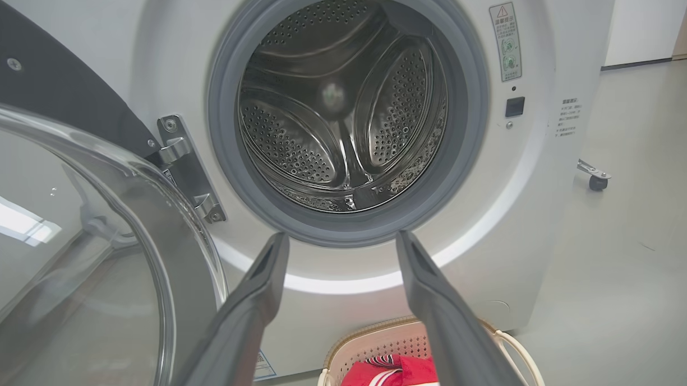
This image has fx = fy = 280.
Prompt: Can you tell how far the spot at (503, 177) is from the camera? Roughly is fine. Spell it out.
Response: thirty-two centimetres

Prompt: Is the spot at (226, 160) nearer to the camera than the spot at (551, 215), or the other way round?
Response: the spot at (226, 160)

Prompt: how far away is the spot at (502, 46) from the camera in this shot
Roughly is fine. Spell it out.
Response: twenty-five centimetres

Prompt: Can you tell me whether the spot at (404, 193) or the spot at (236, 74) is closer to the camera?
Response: the spot at (236, 74)

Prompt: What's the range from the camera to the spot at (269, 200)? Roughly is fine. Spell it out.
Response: thirty-two centimetres

